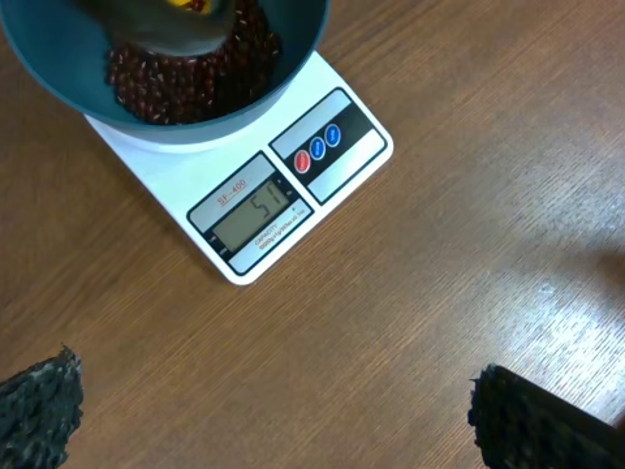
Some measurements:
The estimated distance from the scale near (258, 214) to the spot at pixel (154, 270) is 83mm.
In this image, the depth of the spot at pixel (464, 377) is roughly 305mm.
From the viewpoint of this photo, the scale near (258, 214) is 284mm away.
